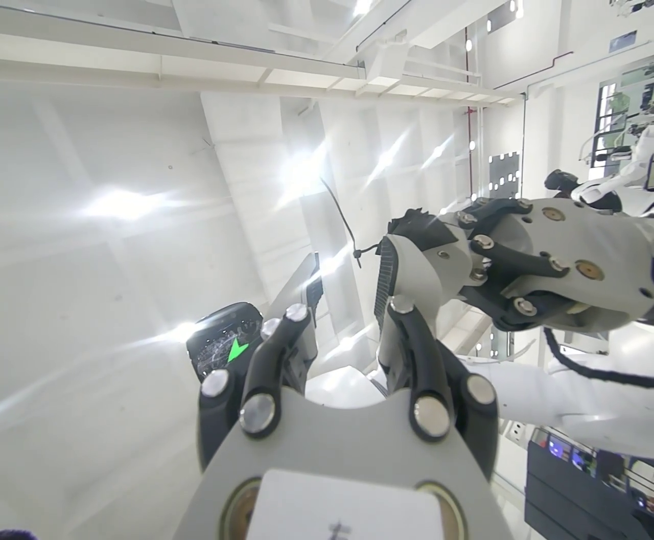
Query: At what distance from the camera does the surface at (202, 123) appear? [centimeters] Reply in plain English.
Result: The image puts the surface at (202, 123) at a depth of 453 cm.
Query: what is distance of the surface at (565, 112) to the camera
[centimeters] Reply in plain English.
Result: Looking through the camera, the surface at (565, 112) is about 577 cm away.
Query: How do the surface at (228, 195) and the surface at (272, 246) compare, which is closer to the camera? Reply in plain English.
Result: For the surface at (228, 195) versus the surface at (272, 246), closer to the camera is the surface at (228, 195).
Query: Which is further into the scene, the surface at (172, 79) or the surface at (344, 346)? Reply in plain English.
Result: Looking at the surface at (172, 79) and the surface at (344, 346), the one further back is the surface at (344, 346).
Query: the depth at the surface at (168, 196)? [centimeters] Reply in plain English.
Result: The estimated depth of the surface at (168, 196) from the camera is 435 cm.
Query: how far away is the surface at (168, 196) from the surface at (228, 195)
[centimeters] Reply in plain English.
Result: The distance from the surface at (228, 195) to the surface at (168, 196) is 107 cm.
Query: Based on this photo, what's the distance between the surface at (565, 112) and the surface at (172, 79)? [centimeters] Reply in plain English.
Result: The distance separating the surface at (565, 112) and the surface at (172, 79) is roughly 884 cm.
